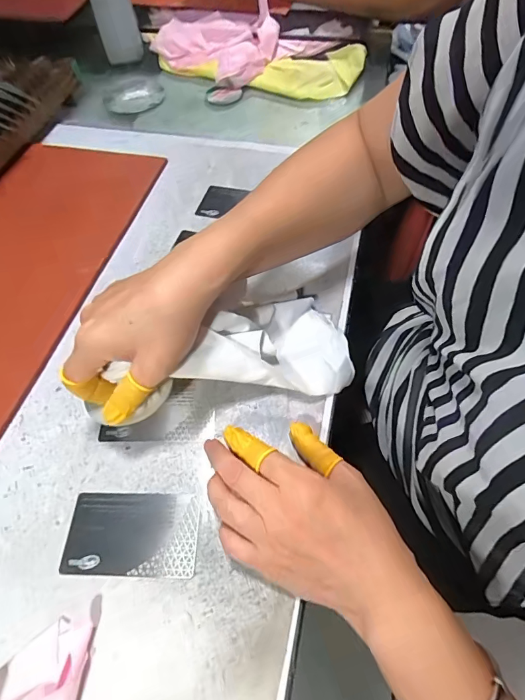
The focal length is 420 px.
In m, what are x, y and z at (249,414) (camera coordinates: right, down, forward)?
(-0.010, 0.049, 0.322)

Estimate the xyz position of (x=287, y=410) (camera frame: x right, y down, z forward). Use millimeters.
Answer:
(19, 46, 323)

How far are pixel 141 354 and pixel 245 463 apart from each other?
9.6cm

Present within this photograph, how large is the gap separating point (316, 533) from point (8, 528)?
0.698ft

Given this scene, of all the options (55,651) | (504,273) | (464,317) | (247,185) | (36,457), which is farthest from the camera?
(247,185)

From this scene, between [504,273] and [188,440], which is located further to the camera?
[188,440]

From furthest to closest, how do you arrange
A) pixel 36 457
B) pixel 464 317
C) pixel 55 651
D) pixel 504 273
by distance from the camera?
pixel 36 457, pixel 55 651, pixel 464 317, pixel 504 273

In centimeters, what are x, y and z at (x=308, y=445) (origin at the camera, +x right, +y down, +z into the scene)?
(3.1, 6.5, 28.8)

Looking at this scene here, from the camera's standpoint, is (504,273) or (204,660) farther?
(204,660)

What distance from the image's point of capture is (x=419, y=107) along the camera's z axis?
25.6 centimetres

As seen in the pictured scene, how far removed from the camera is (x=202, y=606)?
0.263 meters

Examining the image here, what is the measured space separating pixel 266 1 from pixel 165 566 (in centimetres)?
75.4

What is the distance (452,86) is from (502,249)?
0.363ft

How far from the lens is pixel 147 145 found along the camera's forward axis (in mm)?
512

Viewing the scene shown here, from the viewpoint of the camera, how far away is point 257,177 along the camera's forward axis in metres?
0.472

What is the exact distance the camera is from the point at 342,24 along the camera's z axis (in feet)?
1.980

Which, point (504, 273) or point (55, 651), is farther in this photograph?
point (55, 651)

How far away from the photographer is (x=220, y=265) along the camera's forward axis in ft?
0.861

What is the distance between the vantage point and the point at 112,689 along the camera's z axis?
246 millimetres

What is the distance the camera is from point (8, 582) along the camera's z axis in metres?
0.276

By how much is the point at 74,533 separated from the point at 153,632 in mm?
81

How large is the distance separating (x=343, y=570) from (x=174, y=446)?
0.471 feet

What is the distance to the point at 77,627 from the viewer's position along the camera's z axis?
0.845 ft
